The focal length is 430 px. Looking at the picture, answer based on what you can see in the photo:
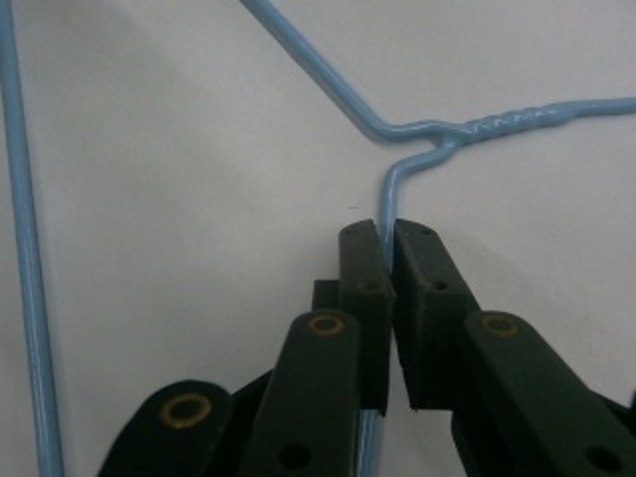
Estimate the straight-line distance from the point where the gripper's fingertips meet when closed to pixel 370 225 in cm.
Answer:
1.1

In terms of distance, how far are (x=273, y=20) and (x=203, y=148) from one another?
1.77 inches

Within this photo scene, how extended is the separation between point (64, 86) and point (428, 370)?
128mm

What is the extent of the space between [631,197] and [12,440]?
16.9cm

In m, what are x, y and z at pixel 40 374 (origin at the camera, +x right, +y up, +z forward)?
(-0.068, -0.034, 0.111)

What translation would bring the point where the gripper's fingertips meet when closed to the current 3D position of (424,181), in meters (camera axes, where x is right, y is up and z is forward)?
(0.014, 0.022, 0.004)

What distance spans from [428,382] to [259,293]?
5.3cm

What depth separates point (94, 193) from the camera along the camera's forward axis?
0.12 metres

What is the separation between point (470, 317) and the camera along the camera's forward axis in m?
0.07

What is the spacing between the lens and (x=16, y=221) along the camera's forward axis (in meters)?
0.12

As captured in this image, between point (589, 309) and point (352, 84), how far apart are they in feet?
0.29

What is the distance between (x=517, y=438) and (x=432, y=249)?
0.132ft

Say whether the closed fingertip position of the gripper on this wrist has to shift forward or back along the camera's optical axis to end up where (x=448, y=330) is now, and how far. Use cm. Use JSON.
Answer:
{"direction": "back", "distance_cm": 4.0}

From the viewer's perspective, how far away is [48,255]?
4.65 inches

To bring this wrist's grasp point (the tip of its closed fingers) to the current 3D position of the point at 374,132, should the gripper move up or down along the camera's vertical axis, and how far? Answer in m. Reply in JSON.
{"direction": "up", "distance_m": 0.036}

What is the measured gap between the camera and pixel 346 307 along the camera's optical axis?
0.236 feet

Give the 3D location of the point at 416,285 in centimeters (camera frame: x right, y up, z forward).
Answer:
(1.7, -0.8, 7.4)

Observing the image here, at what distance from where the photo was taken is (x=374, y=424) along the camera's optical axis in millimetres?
102

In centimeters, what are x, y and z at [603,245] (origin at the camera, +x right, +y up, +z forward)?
(7.5, -0.2, 10.9)

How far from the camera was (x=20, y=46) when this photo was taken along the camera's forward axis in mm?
133

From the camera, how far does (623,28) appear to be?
12.3 cm

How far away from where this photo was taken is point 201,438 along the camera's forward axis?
5.2 cm
